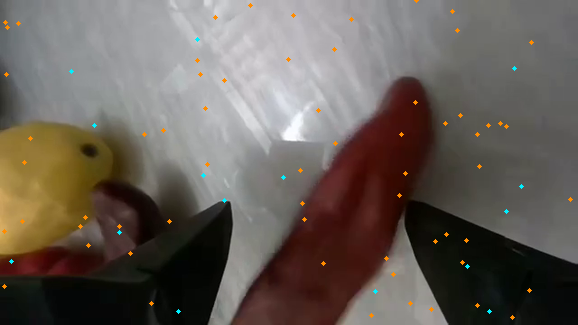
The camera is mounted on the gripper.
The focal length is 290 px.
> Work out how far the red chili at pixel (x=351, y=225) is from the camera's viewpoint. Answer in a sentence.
The red chili at pixel (x=351, y=225) sits about 97 millimetres away.
